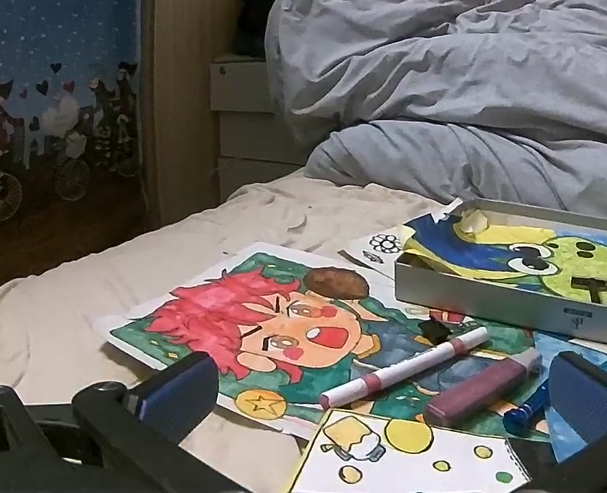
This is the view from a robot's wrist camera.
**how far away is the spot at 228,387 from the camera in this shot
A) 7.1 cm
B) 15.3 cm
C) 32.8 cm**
C) 32.8 cm

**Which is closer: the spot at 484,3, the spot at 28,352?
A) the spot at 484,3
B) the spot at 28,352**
B) the spot at 28,352

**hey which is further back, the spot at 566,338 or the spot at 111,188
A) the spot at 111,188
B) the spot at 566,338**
A) the spot at 111,188

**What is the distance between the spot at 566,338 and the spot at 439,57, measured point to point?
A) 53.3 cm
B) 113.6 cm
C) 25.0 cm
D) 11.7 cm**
A) 53.3 cm

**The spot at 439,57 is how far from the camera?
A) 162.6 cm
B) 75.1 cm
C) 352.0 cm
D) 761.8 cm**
B) 75.1 cm

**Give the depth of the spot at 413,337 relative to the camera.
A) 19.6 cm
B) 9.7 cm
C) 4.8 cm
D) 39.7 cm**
D) 39.7 cm

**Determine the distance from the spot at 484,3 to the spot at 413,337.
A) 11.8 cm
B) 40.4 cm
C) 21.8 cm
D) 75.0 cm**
D) 75.0 cm

